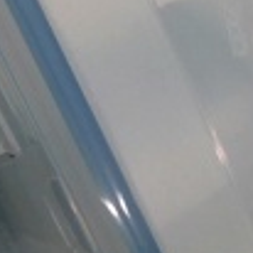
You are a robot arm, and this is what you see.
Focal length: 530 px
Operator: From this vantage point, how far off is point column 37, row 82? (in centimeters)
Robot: Roughly 7 cm from the viewpoint.
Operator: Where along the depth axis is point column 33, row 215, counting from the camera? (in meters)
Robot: About 0.08 m.
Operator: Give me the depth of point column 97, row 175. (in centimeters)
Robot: Maybe 7 cm.
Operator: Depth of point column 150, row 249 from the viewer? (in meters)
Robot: It's 0.08 m away.
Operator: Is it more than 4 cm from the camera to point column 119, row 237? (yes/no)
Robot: Yes
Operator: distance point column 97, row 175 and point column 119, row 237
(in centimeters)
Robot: The distance is about 1 cm.
